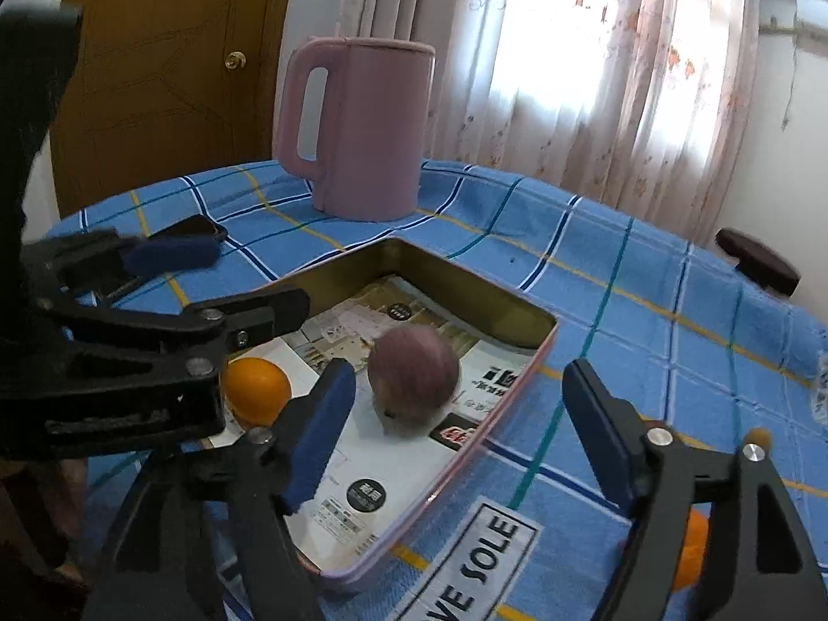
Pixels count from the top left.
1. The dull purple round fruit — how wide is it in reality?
4.8 centimetres
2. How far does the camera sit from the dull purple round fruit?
16.4 centimetres
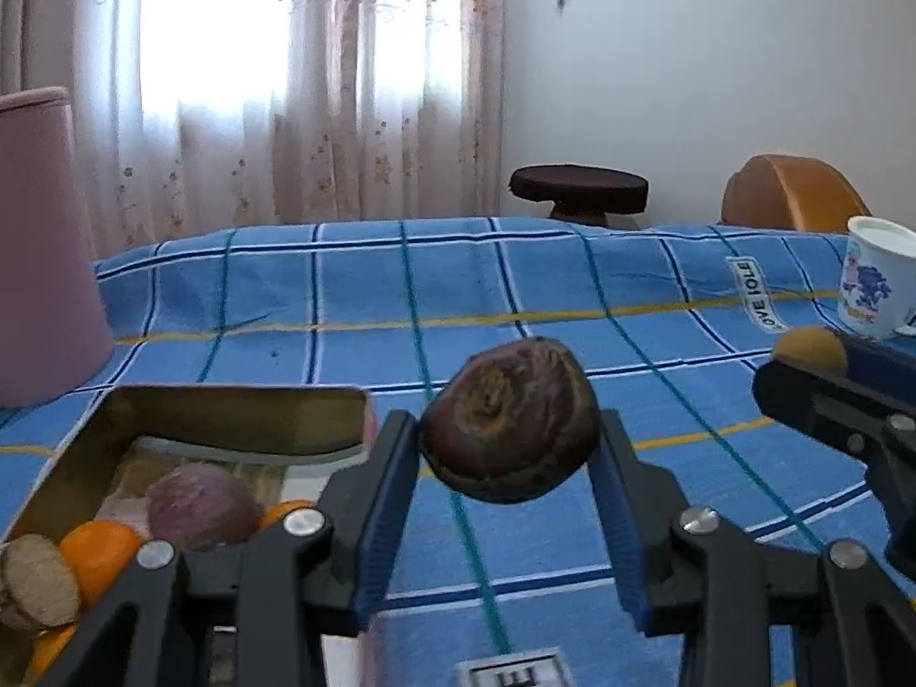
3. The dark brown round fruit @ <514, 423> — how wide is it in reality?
3.9 centimetres
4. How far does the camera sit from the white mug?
37.4 centimetres
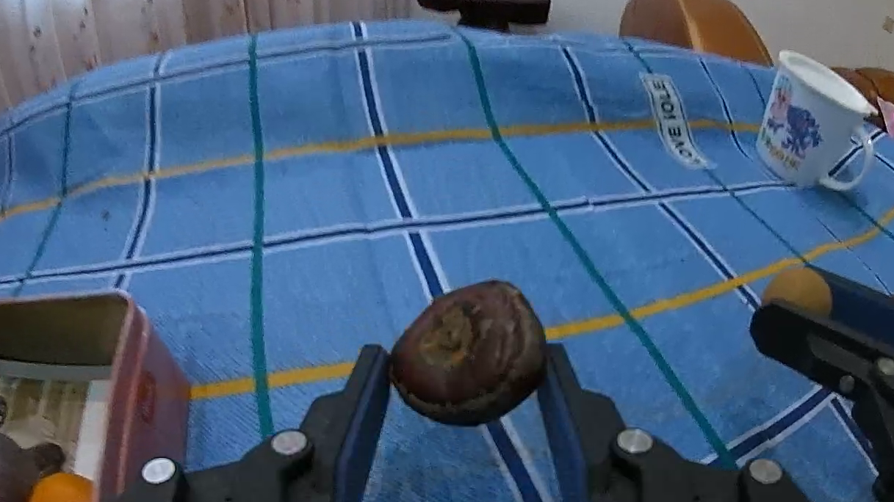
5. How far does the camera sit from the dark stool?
172.2 centimetres
